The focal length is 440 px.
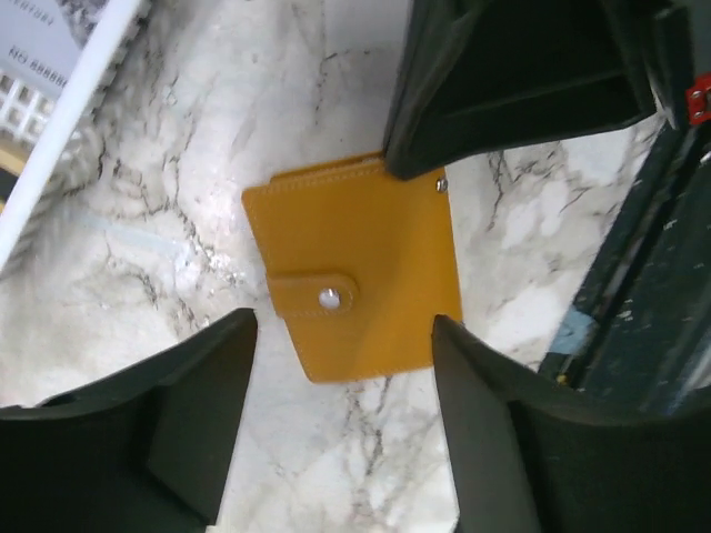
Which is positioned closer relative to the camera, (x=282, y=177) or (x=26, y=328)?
(x=282, y=177)

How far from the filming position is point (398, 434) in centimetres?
24.0

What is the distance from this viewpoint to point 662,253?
0.23m

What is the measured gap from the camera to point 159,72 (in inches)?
6.88

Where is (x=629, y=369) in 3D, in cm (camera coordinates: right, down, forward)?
(15.5, 5.6, 24.7)

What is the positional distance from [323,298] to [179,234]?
72 millimetres

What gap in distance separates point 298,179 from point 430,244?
0.196 feet

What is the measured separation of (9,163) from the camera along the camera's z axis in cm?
16.3

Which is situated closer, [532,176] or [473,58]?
[473,58]

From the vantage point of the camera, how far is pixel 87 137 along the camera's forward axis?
0.18 m

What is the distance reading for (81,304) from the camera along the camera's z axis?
0.20 metres

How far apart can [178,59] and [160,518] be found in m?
0.17

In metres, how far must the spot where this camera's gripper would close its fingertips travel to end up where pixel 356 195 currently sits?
0.05

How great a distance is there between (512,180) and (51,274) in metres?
0.22

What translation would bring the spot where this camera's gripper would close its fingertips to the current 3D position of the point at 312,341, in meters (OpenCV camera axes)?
(-0.015, 0.014, 0.053)

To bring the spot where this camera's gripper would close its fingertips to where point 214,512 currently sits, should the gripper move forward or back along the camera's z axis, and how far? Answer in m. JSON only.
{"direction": "back", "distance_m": 0.038}

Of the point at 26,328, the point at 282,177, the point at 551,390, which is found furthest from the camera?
the point at 26,328

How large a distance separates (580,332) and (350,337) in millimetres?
134

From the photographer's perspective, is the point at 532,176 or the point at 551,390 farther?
the point at 532,176

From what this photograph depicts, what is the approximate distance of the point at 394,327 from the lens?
198 millimetres

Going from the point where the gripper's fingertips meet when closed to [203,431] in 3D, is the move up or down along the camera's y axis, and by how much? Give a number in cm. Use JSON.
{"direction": "down", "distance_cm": 1.9}

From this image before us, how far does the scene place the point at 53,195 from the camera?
180 mm

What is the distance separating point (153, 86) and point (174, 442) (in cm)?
14.9

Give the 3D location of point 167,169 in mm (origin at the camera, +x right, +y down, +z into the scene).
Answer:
(-82, -44, 186)

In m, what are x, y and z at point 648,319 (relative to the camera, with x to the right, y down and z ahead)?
(0.161, 0.026, 0.239)

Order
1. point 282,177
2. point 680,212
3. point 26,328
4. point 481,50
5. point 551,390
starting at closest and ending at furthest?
point 551,390, point 481,50, point 282,177, point 26,328, point 680,212

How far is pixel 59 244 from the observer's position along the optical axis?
0.19 m
